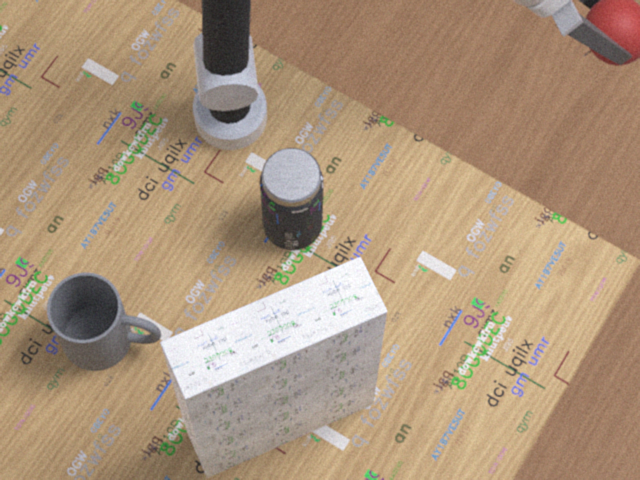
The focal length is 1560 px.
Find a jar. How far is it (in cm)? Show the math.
Pixel: (292, 198)
Edges: (261, 199), (322, 199)
Size in pixels = 322 - 261 = 61 px
True size ≈ 6.1 cm
Distance from the camera = focal length · true size / size in pixels = 1560 · 6.1 / 61 = 156.0 cm
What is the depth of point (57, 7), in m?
1.763
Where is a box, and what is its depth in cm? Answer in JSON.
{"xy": [278, 366], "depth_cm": 132.3}
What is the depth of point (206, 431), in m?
1.410
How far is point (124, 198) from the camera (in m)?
1.681
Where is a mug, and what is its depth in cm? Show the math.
Pixel: (90, 317)
Edges: (66, 355), (120, 299)
Size in pixels = √((120 - 66)² + (355 - 299)²) = 78 px
True size ≈ 7.8 cm
Distance from the camera = focal length · true size / size in pixels = 1560 · 7.8 / 78 = 156.0 cm
